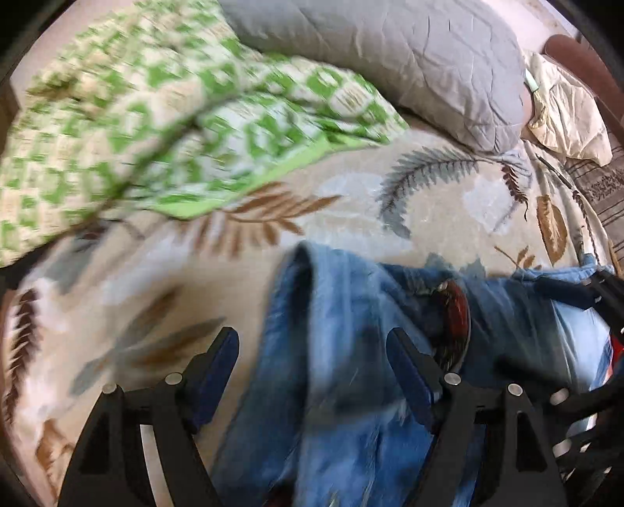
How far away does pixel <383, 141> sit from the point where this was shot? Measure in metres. That's 0.259m.
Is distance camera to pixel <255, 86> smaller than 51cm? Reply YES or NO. YES
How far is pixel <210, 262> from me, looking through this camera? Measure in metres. About 0.178m.
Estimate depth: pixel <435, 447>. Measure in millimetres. Depth: 43mm.
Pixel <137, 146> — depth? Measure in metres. About 0.144m from the camera.
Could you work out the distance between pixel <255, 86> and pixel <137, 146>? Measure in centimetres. Around 14.6cm, point to point.
